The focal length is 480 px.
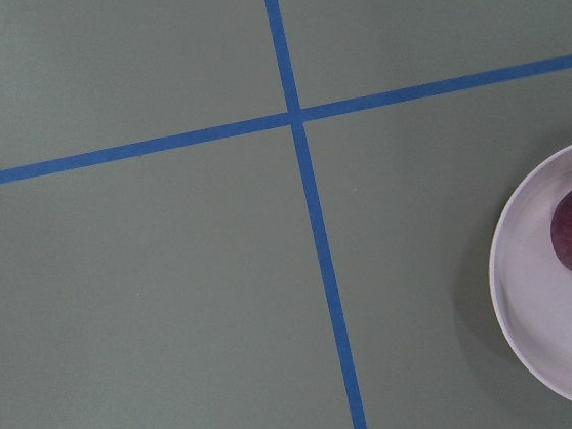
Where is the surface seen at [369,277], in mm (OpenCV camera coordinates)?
(64, 49, 365)

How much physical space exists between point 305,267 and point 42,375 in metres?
0.217

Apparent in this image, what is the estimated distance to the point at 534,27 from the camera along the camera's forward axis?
0.372 metres

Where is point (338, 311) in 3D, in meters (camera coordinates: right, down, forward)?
(0.040, 0.074, 0.364)

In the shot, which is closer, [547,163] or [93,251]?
[547,163]

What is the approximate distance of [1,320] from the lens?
1.186ft

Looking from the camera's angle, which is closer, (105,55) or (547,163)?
(547,163)

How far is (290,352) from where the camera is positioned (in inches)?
14.28

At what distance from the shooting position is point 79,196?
0.365 meters

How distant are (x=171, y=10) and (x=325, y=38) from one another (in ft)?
0.397

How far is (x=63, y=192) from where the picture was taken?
1.198 ft

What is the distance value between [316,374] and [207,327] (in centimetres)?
9.0

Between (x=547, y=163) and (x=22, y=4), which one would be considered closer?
(x=547, y=163)

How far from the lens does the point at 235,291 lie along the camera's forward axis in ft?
1.194

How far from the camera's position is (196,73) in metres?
0.369

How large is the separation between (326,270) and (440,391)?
127 mm

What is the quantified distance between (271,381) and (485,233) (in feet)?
0.656

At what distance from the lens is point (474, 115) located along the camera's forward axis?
37.0 cm

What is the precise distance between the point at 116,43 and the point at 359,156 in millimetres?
207

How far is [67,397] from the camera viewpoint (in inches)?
14.18

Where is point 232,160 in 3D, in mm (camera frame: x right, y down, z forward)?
(-41, -41, 367)
